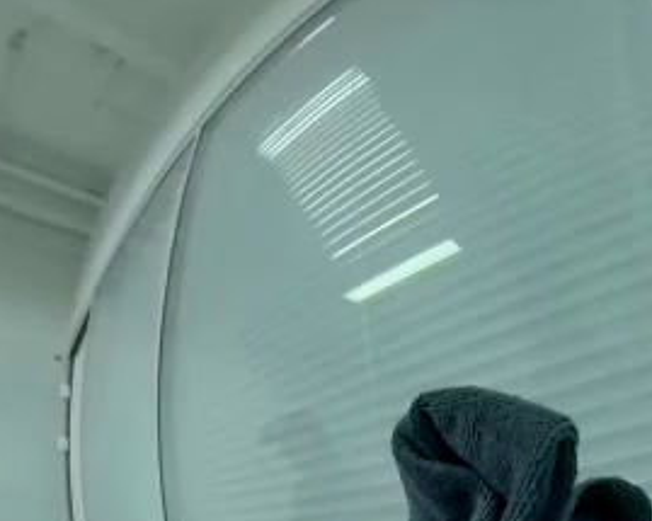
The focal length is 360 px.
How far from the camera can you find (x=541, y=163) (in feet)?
1.123

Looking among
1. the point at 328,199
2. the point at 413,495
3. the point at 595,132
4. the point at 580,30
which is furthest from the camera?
the point at 328,199

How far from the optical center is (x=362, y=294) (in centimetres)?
46.3

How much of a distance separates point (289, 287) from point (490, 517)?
1.733ft

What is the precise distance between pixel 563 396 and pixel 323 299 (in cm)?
34.4

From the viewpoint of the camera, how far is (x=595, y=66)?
1.118 feet

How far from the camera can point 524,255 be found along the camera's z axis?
31.6 centimetres

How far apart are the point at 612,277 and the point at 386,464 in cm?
29.5

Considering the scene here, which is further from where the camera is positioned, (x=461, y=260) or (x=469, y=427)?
(x=461, y=260)

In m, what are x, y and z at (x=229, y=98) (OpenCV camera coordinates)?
(-0.341, -0.534, 1.306)

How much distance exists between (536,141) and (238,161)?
758 millimetres

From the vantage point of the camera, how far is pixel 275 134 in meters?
0.867

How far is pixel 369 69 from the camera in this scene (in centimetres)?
68.8

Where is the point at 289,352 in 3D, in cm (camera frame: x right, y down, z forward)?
(-5.5, 12.7, 53.8)

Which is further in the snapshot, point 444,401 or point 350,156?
point 350,156

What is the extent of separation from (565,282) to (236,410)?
541mm

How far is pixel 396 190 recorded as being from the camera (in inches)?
19.32

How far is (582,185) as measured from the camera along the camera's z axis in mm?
298

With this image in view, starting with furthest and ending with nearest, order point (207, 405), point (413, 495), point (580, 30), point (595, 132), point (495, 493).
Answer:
point (207, 405) > point (580, 30) > point (595, 132) > point (413, 495) > point (495, 493)

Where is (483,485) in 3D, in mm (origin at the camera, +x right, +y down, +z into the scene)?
(38, 60, 79)

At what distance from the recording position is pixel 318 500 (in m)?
0.406

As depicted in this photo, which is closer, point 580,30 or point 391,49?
point 580,30

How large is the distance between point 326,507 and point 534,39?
26.06 inches
